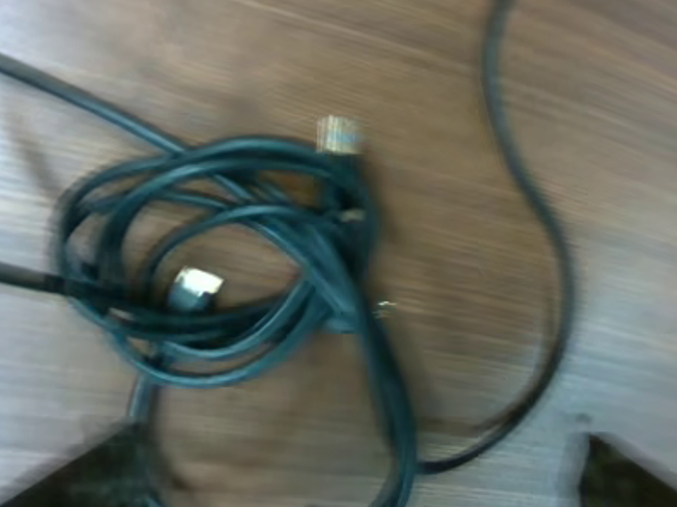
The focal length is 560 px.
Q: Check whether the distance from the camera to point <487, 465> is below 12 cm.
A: No
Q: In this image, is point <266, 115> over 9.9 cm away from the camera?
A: Yes
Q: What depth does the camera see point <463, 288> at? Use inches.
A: Estimated at 9.9 in.
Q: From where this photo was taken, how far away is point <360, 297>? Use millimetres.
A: Point <360, 297> sits about 227 mm away.
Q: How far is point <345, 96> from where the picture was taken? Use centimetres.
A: It's 22.8 cm away.
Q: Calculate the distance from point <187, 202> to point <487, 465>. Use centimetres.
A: Looks like 18.6 cm.
